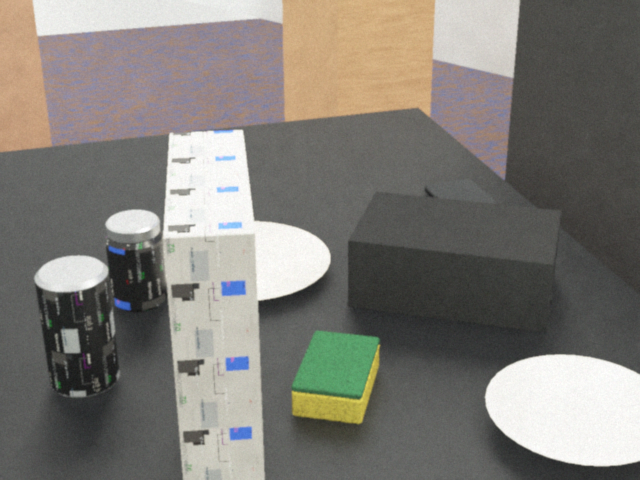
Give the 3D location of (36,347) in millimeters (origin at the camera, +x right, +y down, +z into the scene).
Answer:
(-290, 110, 1036)

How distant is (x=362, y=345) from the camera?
974 millimetres

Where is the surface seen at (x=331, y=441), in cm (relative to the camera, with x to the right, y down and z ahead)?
(1.0, 17.8, 89.5)

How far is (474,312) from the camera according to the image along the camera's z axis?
106.7cm

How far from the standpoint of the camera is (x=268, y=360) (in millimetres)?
1012

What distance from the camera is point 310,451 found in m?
0.88

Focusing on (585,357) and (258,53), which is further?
(258,53)

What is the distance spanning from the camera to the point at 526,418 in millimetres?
917

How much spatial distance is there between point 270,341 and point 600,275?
0.40m

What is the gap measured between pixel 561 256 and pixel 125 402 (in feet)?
1.82

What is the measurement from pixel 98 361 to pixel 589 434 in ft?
1.48

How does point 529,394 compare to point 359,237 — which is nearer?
point 529,394

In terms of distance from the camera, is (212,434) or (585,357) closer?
(212,434)

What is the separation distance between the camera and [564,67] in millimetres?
1569

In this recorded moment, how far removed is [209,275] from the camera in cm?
68.6

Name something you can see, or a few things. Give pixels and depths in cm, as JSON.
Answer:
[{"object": "sponge", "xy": [336, 377], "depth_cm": 92.6}, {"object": "box", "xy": [214, 306], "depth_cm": 69.7}]

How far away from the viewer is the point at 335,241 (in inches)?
49.18

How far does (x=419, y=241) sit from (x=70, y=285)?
0.37 metres
